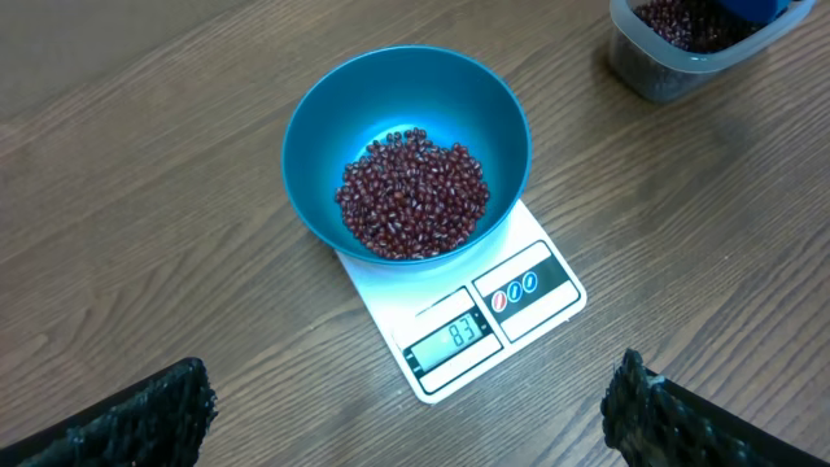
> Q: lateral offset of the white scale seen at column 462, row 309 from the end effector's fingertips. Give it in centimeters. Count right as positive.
3.5
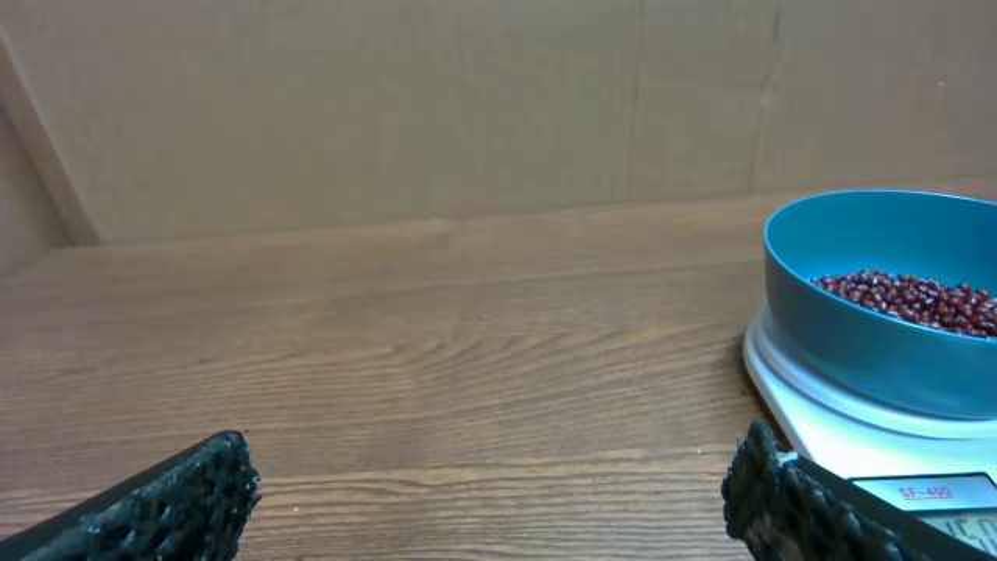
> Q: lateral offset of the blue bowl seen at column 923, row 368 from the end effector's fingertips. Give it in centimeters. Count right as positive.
19.3
